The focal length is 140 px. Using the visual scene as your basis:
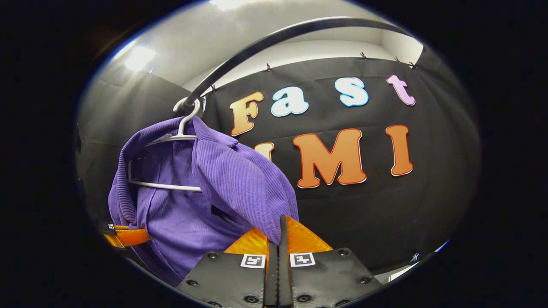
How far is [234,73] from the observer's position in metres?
1.305

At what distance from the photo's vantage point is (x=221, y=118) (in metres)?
1.078

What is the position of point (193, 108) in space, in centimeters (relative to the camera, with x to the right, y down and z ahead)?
(-17.7, -12.1, 24.2)

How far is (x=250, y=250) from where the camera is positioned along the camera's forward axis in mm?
78

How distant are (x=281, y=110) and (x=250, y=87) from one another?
1.424 feet

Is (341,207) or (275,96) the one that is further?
(275,96)

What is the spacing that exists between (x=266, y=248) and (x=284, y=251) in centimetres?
1.4

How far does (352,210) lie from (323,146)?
16.92 inches

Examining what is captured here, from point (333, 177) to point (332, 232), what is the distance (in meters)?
0.365

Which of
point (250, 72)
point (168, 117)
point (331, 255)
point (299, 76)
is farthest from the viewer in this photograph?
point (250, 72)

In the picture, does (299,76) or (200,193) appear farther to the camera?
(299,76)

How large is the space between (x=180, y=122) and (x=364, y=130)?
80.0cm

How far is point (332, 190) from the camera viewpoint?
65.5 cm

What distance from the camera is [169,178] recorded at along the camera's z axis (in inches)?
7.83

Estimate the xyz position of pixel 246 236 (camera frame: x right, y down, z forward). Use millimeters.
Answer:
(-25, 78, 99)

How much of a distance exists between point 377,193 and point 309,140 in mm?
516

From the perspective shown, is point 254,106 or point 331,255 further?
point 254,106

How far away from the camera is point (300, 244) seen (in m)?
0.085

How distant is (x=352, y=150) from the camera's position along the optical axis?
24.98 inches

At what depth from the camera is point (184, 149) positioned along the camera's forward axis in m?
0.225

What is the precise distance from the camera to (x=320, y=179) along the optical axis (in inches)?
26.92

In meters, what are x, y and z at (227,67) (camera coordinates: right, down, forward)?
(-0.071, -0.152, 0.152)

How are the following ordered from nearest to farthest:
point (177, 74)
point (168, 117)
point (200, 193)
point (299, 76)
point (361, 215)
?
point (200, 193), point (361, 215), point (168, 117), point (299, 76), point (177, 74)
